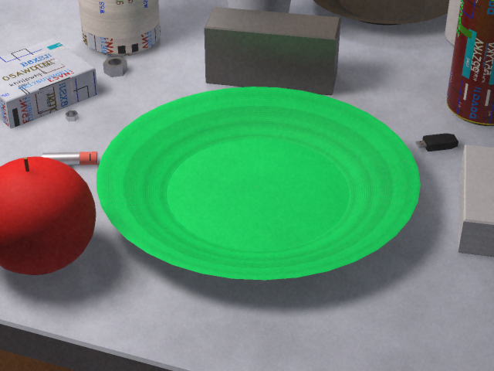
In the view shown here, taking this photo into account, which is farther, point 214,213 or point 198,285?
point 214,213

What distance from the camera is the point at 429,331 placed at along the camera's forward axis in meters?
0.626

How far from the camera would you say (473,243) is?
68.1 centimetres

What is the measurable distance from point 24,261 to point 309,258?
0.193m

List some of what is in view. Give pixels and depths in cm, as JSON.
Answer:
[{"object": "battery", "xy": [74, 158], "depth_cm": 76.6}, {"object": "plug", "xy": [438, 142], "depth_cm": 78.7}]

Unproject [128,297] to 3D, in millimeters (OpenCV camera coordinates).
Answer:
(-80, 76, 652)

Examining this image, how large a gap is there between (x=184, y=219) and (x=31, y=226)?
0.131 metres

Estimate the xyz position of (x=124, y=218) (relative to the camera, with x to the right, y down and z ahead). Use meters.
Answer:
(-0.088, 0.024, 0.689)

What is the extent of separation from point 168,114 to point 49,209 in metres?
0.199

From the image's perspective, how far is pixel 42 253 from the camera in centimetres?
63.0

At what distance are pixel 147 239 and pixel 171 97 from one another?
0.220m

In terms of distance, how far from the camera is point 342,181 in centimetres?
75.0

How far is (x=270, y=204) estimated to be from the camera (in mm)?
727

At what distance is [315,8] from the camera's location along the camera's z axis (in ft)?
3.265

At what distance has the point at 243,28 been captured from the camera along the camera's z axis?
83.7 cm

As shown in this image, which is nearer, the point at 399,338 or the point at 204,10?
the point at 399,338

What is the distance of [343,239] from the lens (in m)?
0.684

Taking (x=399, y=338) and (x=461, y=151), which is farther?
(x=461, y=151)
